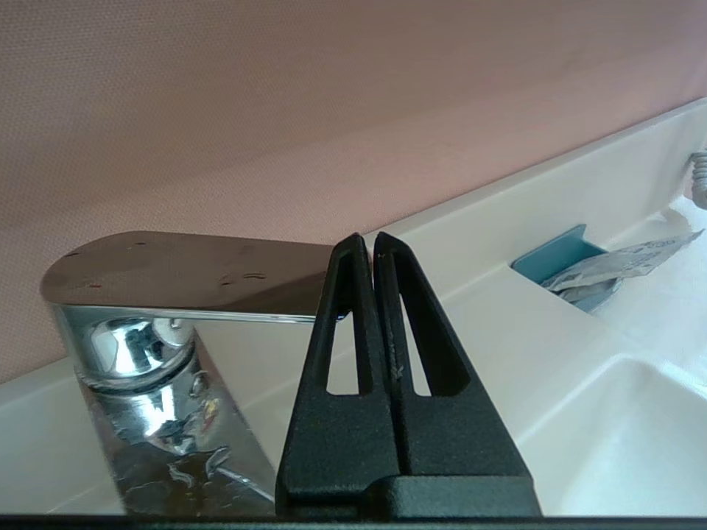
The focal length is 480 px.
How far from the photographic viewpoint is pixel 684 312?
0.472 metres

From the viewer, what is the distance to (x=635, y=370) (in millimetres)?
355

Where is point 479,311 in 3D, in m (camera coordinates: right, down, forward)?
(0.107, 0.039, 0.411)

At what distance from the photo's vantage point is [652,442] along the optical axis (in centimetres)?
34.8

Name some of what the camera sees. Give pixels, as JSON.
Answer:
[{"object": "chrome faucet lever", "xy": [178, 277]}]

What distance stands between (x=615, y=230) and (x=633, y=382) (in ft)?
0.856

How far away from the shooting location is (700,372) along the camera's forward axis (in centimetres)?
41.1

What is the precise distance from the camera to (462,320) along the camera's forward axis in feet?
1.316

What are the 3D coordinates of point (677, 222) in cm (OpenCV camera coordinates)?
(39.9, -5.2, 60.7)

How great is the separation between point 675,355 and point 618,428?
11.5 cm

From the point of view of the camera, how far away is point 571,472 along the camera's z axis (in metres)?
0.345

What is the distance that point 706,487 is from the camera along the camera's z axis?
32.8 cm

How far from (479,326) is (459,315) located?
0.066 ft

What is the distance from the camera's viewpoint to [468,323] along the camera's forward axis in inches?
15.65

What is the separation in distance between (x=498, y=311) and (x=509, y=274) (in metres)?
0.055
